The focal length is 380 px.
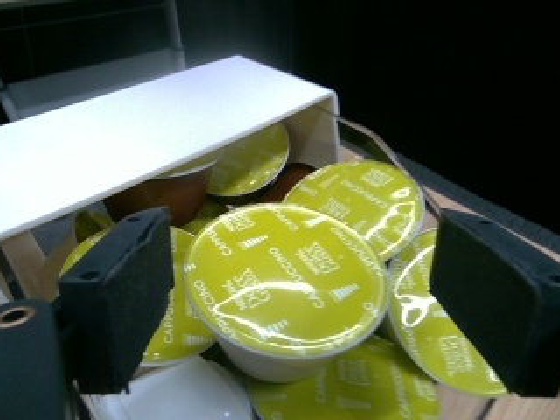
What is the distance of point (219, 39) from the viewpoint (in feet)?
6.045

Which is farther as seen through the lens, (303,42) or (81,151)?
(303,42)

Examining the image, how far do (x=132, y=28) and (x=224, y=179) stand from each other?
1715 mm

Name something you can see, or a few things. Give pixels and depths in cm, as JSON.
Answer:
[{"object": "yellow-lidded capsule", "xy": [287, 280], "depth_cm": 9.5}]

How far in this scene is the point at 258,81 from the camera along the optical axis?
6.63 inches

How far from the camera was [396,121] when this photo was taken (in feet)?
4.448

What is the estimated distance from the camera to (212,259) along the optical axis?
0.323 feet

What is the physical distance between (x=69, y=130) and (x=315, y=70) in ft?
4.947

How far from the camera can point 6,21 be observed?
4.379 ft

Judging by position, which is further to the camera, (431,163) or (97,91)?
(97,91)

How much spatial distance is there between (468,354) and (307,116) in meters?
0.112

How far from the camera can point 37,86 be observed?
1446 mm

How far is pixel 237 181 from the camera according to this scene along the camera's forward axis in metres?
0.169

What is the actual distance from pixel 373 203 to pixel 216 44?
1.931 m

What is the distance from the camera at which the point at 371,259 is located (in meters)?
0.105

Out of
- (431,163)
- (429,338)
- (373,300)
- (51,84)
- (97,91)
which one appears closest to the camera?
(373,300)

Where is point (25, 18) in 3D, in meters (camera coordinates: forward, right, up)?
(1.363, -0.944, 0.711)

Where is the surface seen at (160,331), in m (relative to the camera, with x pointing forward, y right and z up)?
(0.107, -0.034, -0.035)
